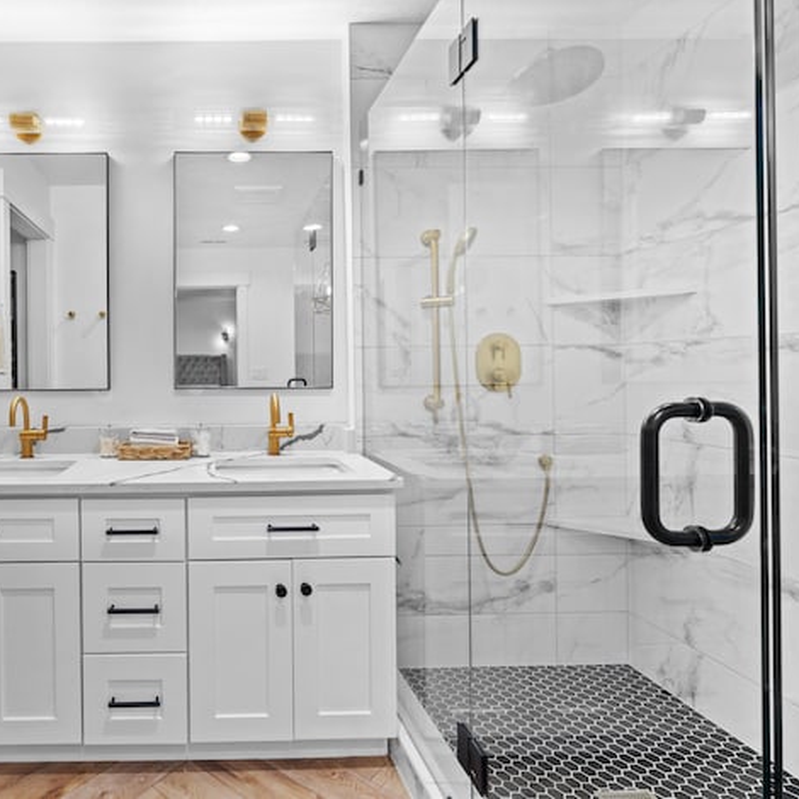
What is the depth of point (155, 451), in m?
2.703
